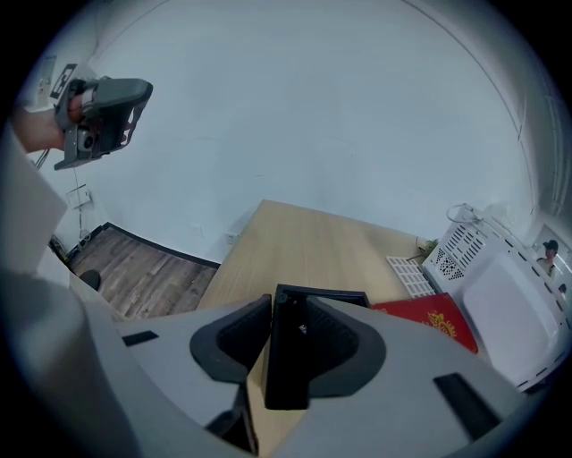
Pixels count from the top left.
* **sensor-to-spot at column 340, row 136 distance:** 51.8cm
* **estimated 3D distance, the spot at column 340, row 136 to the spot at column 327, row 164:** 14.1cm
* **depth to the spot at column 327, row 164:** 59.4cm
